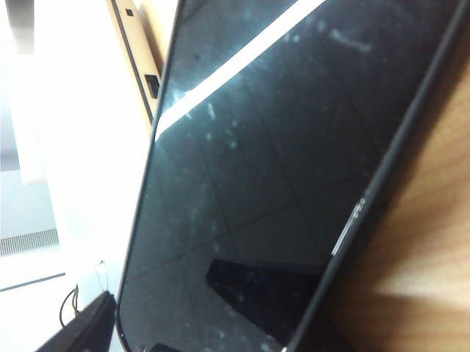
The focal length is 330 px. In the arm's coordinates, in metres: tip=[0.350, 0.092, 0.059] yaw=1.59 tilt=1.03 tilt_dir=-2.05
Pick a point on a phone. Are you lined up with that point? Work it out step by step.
Phone: pixel (292, 100)
Spot straight below the gripper: (208, 304)
Gap right in the image ≈ 0.023 m
Gap up in the image ≈ 0.057 m
Image right, in the arm's axes = (cos(yaw), sin(yaw)) = (cos(1.59), sin(1.59)) = (-0.019, 1.000)
Image up, in the arm's axes = (-sin(yaw), cos(yaw)) = (-1.000, -0.019)
Move = gap right · image right + gap up · image up = 0.023 · (-0.019, 1.000) + 0.057 · (-1.000, -0.019) = (-0.057, 0.022) m
Target = tip + move = (0.350, 0.092) + (-0.057, 0.022) = (0.293, 0.114) m
Distance to move = √((-0.057)² + 0.022²) = 0.061 m
Lined up (within 0.02 m)? 0.061 ≥ 0.02, so no
